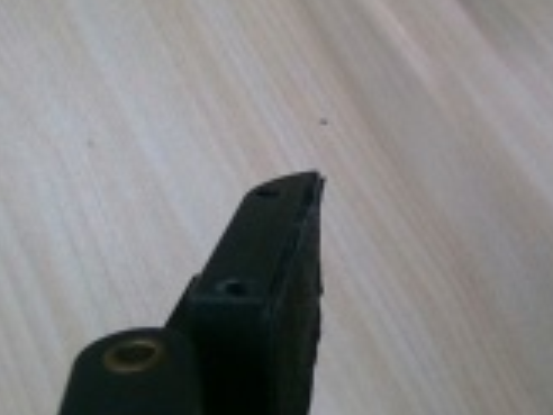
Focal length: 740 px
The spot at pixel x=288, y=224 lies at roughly 0.087 m from the camera.
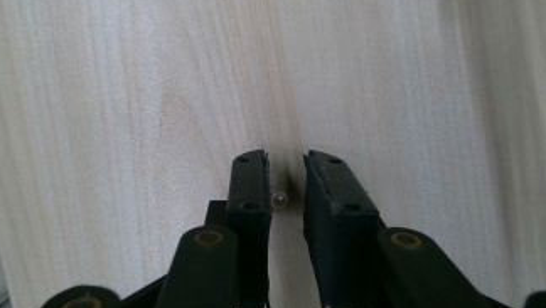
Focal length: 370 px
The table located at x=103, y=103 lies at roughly 0.113 m from the camera.
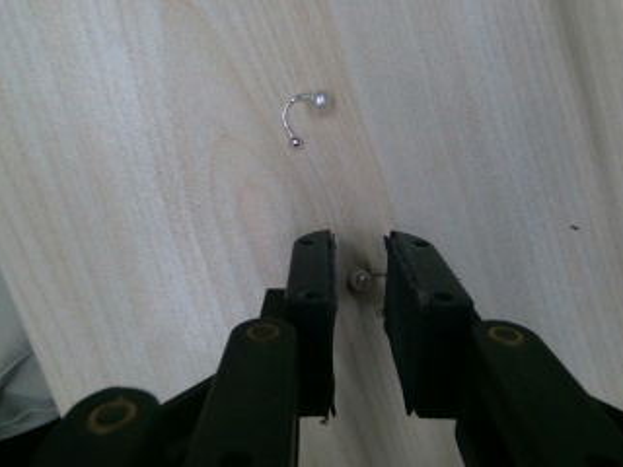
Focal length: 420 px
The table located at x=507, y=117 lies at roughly 0.111 m from the camera.
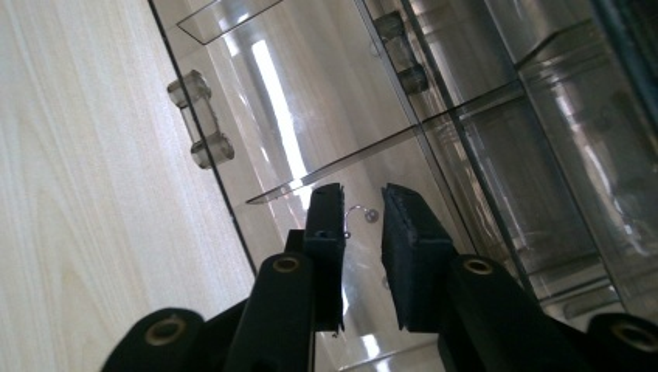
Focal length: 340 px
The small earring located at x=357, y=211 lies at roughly 0.158 m from the camera.
